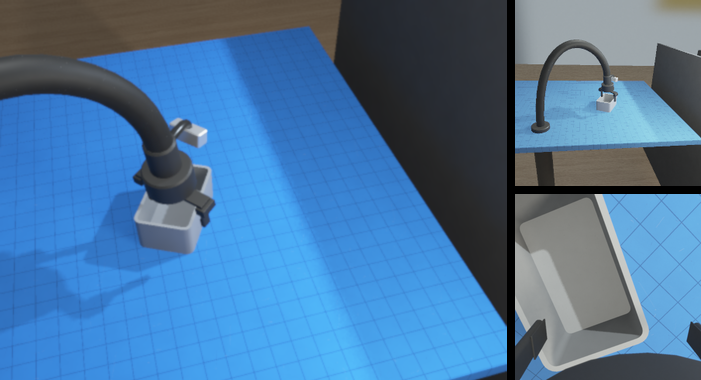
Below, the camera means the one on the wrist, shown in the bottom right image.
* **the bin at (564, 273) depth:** 0.173 metres
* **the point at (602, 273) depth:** 0.174 metres
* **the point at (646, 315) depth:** 0.188 metres
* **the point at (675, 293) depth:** 0.184 metres
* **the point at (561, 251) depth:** 0.169 metres
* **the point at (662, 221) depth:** 0.169 metres
